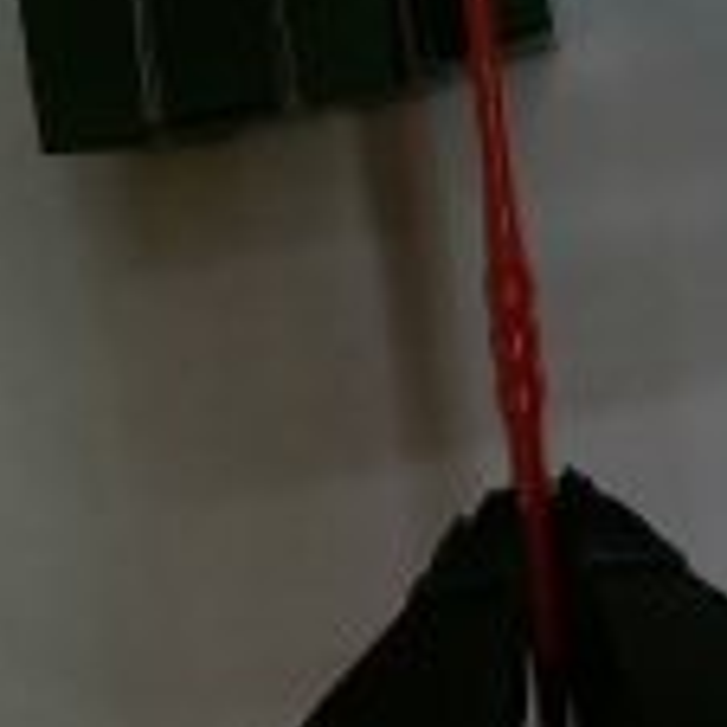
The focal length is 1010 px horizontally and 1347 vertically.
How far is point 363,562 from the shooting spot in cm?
22.2

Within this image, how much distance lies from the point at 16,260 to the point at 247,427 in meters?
0.06

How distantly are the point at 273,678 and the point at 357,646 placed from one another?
21 millimetres

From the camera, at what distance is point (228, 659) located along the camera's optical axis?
0.23 metres

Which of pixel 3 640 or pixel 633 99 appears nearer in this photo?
pixel 633 99

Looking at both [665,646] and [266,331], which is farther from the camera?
[266,331]

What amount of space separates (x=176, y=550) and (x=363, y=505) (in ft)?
0.14

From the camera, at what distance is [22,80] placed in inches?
8.82

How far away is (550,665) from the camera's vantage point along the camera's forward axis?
0.373 ft

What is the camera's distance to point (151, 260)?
22.3 cm

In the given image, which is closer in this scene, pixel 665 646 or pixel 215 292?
pixel 665 646

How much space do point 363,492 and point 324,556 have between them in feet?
0.05

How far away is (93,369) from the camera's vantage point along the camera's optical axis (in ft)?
0.75

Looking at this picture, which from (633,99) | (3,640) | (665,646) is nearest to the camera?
(665,646)

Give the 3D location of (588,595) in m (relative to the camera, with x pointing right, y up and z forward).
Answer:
(0.024, -0.019, 0.105)

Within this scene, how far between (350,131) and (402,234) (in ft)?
0.06

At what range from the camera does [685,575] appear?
0.353ft

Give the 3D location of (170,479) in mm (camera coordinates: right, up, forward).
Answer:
(-42, -19, 229)

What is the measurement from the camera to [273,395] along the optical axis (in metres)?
0.22

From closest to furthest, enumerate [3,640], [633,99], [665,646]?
[665,646] < [633,99] < [3,640]

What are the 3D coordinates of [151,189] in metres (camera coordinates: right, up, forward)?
(-0.044, 0.027, 0.221)

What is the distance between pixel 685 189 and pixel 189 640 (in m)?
0.13

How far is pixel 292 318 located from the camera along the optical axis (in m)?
0.22
